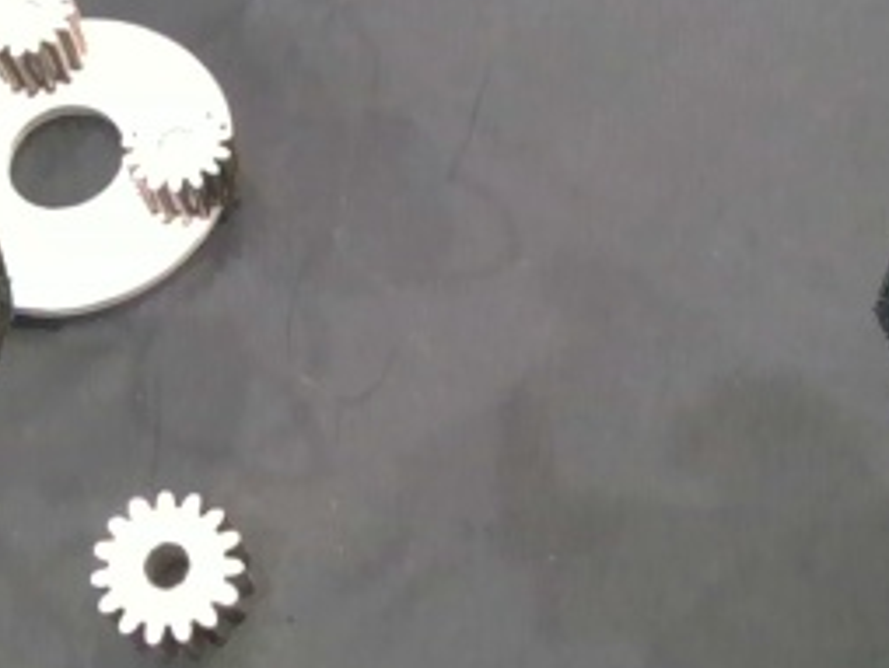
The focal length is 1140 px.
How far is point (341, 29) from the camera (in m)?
0.50
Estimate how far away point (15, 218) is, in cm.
45.7
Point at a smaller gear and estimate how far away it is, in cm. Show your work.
Location: (173, 561)
Edge pixels: (169, 494), (169, 645)
Span in the image = 645 - 494 = 151 px
Real span ≈ 5.1 cm
Distance from the camera = focal length * real span / span in the image = 1140 * 5.1 / 151 = 38.5 cm
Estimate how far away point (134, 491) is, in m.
0.42
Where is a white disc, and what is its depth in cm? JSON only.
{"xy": [96, 250], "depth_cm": 45.1}
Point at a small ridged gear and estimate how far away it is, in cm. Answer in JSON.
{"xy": [26, 22], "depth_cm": 45.3}
